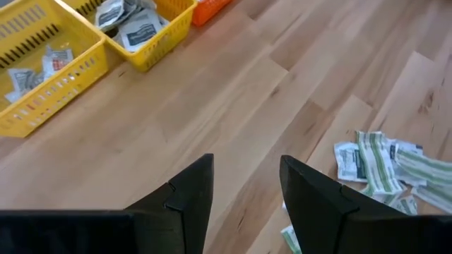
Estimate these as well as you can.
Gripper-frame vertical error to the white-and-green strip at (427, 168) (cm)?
down: 8.9 centimeters
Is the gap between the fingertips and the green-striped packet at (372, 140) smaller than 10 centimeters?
no
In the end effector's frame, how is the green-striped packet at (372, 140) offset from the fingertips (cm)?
right: 17.5 centimeters, down: 5.8 centimeters, forward: 17.3 centimeters
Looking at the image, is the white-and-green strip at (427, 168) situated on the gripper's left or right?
right
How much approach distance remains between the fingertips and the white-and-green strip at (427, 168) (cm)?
approximately 15.4 centimeters
